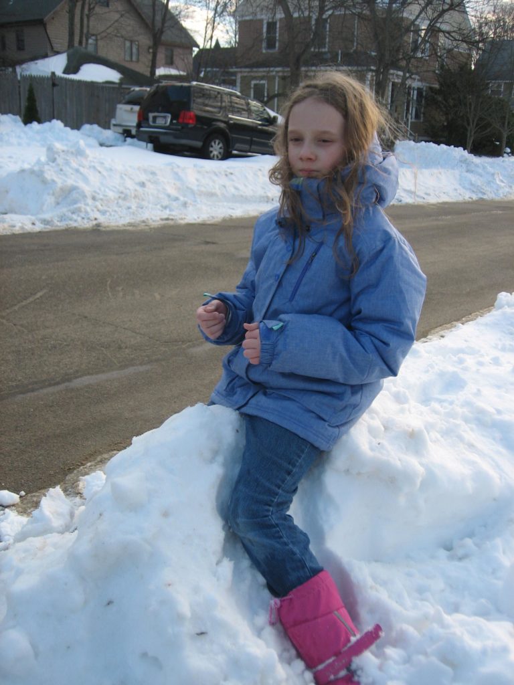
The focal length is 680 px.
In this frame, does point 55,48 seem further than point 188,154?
Yes

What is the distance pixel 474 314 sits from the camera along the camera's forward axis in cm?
654

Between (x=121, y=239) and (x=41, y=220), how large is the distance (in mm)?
1865

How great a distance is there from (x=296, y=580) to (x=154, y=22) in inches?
1795

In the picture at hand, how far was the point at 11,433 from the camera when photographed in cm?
376

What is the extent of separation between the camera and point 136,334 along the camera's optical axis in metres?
5.50

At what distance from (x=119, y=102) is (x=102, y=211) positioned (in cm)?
1344

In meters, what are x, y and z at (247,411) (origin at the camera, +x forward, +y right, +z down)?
(2.34, -0.03, 0.24)

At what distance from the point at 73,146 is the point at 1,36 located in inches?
1585

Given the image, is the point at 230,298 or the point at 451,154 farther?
the point at 451,154

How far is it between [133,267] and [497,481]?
5.79m

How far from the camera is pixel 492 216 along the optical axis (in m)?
15.3

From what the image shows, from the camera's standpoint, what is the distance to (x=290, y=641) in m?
2.01

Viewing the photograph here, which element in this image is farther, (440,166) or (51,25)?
(51,25)

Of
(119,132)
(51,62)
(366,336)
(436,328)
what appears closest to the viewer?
(366,336)

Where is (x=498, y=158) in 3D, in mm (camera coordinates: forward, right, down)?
(26438, 9378, -7121)

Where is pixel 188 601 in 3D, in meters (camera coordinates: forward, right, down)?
(1.91, -0.19, 0.73)

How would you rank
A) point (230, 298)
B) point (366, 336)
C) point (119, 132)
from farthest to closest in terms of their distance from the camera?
point (119, 132), point (230, 298), point (366, 336)

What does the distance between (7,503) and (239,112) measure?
1648 cm

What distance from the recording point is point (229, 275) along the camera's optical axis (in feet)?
24.7

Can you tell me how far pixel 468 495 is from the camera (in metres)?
2.60

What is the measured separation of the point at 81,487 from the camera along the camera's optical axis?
3172 millimetres

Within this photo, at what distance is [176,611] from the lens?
1.87m
